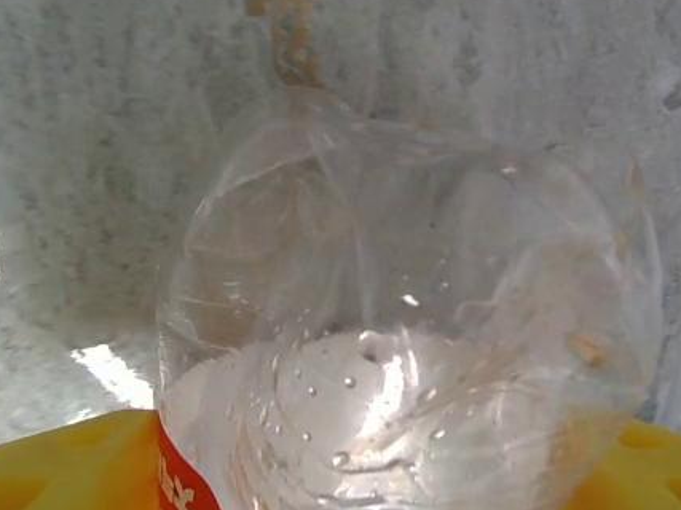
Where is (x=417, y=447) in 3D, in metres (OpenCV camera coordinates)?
(0.008, 0.020, 0.067)

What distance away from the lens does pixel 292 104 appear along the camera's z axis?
0.313ft

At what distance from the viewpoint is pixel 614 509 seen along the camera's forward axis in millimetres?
72

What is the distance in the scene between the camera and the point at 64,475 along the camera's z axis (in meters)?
0.072

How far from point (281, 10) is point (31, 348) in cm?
6.7

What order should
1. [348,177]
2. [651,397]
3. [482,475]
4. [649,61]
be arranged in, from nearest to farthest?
1. [482,475]
2. [348,177]
3. [649,61]
4. [651,397]

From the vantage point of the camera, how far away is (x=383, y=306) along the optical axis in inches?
2.82

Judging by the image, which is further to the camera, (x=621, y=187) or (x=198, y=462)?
(x=621, y=187)

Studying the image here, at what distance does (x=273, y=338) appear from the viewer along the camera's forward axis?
0.244 ft

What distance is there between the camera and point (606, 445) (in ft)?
0.253

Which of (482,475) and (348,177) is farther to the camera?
(348,177)

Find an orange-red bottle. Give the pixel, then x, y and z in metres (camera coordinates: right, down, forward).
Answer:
[401, 416], at (0.006, 0.017, 0.067)

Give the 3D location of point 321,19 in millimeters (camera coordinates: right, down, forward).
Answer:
(-3, -35, 91)

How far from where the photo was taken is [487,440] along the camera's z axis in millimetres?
68

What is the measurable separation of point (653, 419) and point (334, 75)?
0.389ft

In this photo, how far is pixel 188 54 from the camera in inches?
3.48
